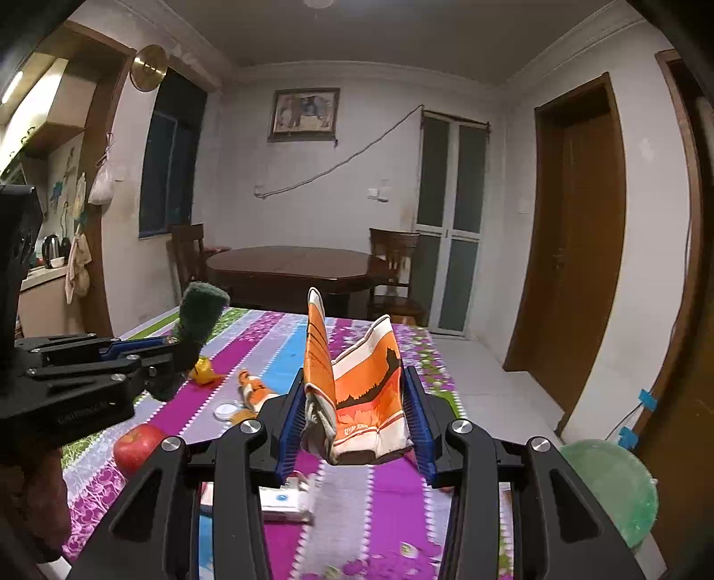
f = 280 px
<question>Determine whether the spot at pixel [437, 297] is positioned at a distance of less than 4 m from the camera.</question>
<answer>yes</answer>
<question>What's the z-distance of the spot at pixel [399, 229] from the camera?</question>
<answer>It's about 2.24 m away.</answer>
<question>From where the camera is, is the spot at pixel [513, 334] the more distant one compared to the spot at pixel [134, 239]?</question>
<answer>yes</answer>
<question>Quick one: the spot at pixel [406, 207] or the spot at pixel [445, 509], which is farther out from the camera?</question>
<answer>The spot at pixel [406, 207] is farther.</answer>
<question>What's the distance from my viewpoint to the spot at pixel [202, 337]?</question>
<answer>Roughly 0.15 m.</answer>
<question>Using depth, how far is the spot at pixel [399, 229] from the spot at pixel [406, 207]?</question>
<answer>It comes to 0.19 m.</answer>
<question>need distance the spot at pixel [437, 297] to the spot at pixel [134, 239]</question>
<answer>Close to 2.48 m.</answer>
